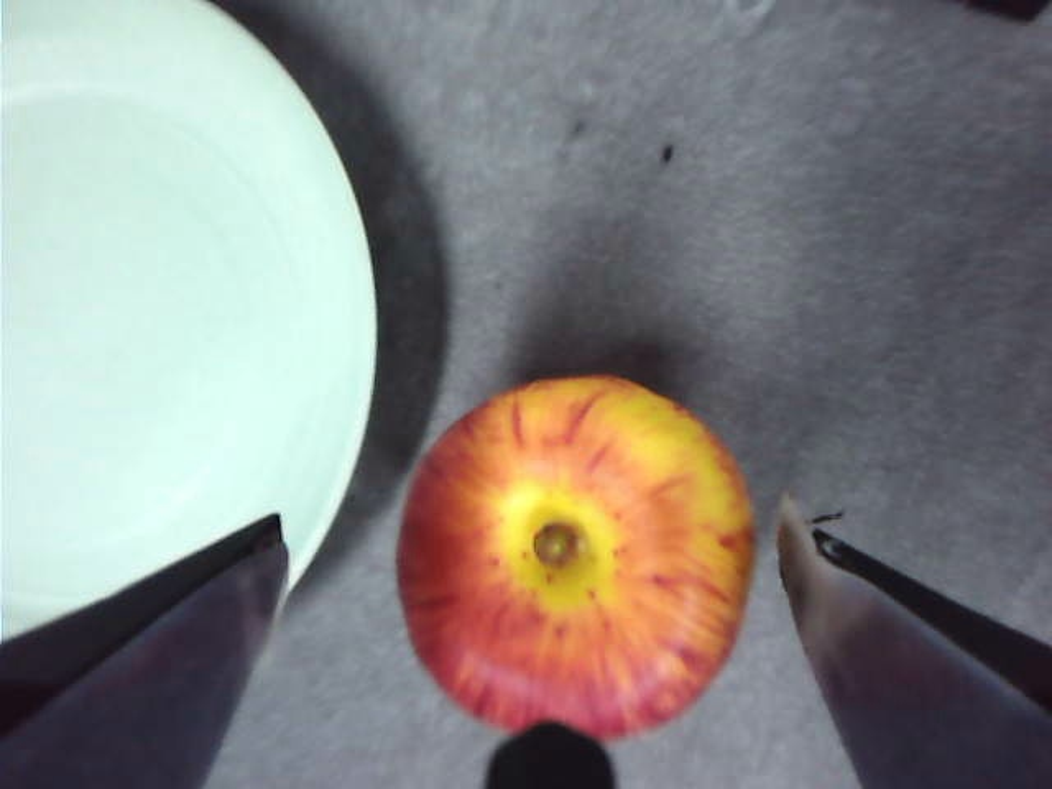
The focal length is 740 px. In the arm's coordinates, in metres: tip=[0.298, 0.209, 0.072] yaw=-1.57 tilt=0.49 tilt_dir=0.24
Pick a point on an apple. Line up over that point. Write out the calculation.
Apple: pixel (574, 551)
Where the gripper would land: (538, 534)
Gap right in the picture ≈ 0.006 m
Gap up in the picture ≈ -0.003 m
Picture right, in the arm's axes = (cos(yaw), sin(yaw)) = (cos(-1.57), sin(-1.57)) = (0.001, -1.000)
Picture up, in the arm's axes = (-sin(yaw), cos(yaw)) = (1.000, 0.001)
Move = gap right · picture right + gap up · picture up = 0.006 · (0.001, -1.000) + (-0.003) · (1.000, 0.001) = (-0.003, -0.006) m
New position = tip + move = (0.298, 0.209) + (-0.003, -0.006) = (0.295, 0.203) m
Distance to move = √((-0.003)² + (-0.006)²) = 0.007 m
Already lined up (within 0.02 m)? 0.007 < 0.02, so yes
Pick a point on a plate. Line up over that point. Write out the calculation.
Plate: pixel (148, 311)
Where the gripper would land: (538, 534)
Gap right in the picture ≈ -0.115 m
Gap up in the picture ≈ 0.054 m
Picture right, in the arm's axes = (cos(yaw), sin(yaw)) = (cos(-1.57), sin(-1.57)) = (0.001, -1.000)
Picture up, in the arm's axes = (-sin(yaw), cos(yaw)) = (1.000, 0.001)
Move = gap right · picture right + gap up · picture up = -0.115 · (0.001, -1.000) + 0.054 · (1.000, 0.001) = (0.054, 0.115) m
New position = tip + move = (0.298, 0.209) + (0.054, 0.115) = (0.352, 0.324) m
Distance to move = √(0.054² + 0.115²) = 0.127 m
Already lined up (within 0.02 m)? 0.127 ≥ 0.02, so no
